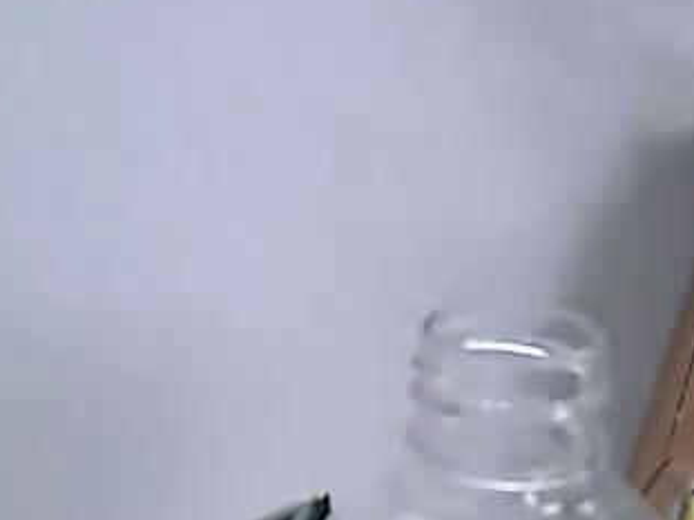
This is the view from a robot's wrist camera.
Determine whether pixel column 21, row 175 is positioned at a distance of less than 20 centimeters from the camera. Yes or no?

No.

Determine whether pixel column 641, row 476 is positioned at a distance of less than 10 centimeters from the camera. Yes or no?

No.

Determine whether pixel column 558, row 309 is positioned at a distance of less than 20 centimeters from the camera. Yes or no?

No.

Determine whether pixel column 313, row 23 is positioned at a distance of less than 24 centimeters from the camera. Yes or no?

No.

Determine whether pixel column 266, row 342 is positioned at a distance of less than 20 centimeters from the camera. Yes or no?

No.

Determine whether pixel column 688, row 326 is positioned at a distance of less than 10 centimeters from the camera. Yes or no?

No.

